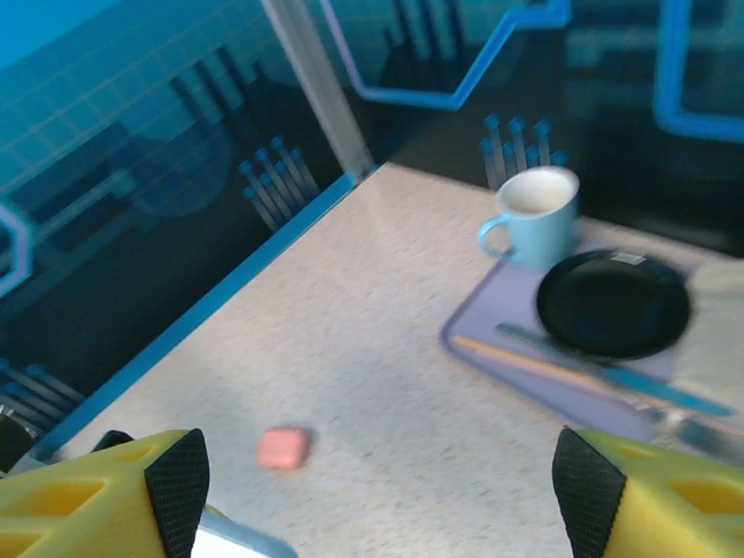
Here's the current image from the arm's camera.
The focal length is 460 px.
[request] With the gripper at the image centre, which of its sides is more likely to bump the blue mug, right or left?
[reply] right
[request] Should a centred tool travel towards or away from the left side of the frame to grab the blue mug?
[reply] away from
